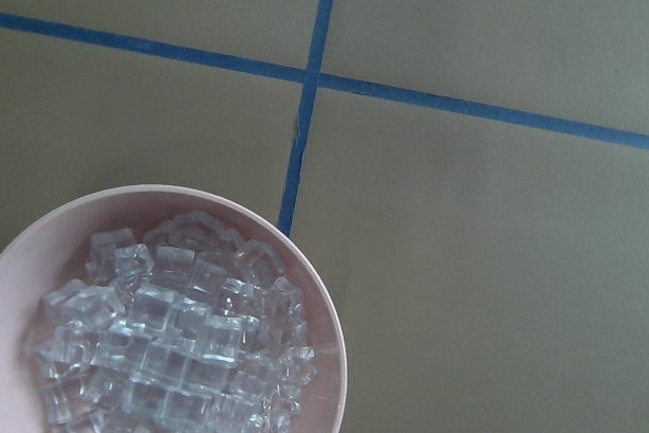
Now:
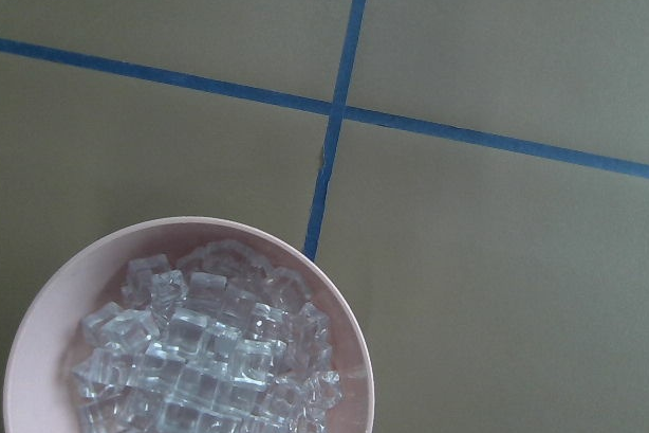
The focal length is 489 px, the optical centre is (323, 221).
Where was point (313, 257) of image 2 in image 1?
[288, 232]
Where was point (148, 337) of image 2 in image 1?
[113, 314]
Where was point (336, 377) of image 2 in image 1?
[311, 353]
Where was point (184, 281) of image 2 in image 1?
[149, 255]
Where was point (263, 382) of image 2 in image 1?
[233, 359]
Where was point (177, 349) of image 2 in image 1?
[143, 326]
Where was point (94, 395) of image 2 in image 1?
[57, 375]
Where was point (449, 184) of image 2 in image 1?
[428, 154]
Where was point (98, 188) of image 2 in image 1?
[62, 162]
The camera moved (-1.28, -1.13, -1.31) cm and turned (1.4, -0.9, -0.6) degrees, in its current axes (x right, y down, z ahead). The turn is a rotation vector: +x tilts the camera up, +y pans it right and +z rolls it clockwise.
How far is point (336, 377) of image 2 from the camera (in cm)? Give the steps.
In image 1: (311, 353)
Lens distortion: small
Without the rotation = (311, 353) rotated by (-1.4, 0.9, 0.6) degrees = (317, 366)
Disparity in x = 317 - 336 = -19 px
Pixels from centre = 317 - 323 = -6 px
Depth = (focal length · move right - pixels from centre · move ahead) / disparity = (489 · (-1.28) - (-6) · (-1.31)) / (-19) = (-625.92 - 7.86) / (-19) = -633.78 / (-19) = 33.4 cm
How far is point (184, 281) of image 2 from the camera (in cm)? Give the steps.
In image 1: (149, 255)
Lens distortion: small
Without the rotation = (149, 255) rotated by (-1.4, 0.9, 0.6) degrees = (157, 265)
Disparity in x = 157 - 184 = -27 px
Pixels from centre = 157 - 323 = -166 px
Depth = (focal length · move right - pixels from centre · move ahead) / disparity = (489 · (-1.28) - (-166) · (-1.31)) / (-27) = (-625.92 - 217.46) / (-27) = -843.38 / (-27) = 31.2 cm
